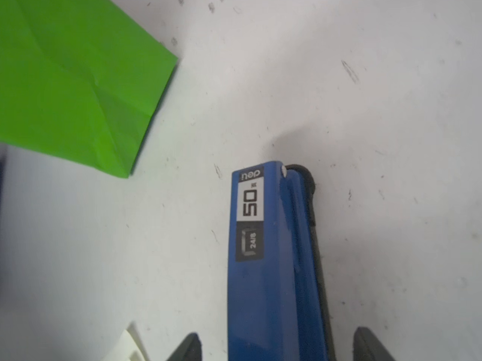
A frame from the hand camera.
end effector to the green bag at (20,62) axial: 8.1 cm
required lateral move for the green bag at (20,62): Left
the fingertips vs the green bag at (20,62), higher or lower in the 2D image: Lower
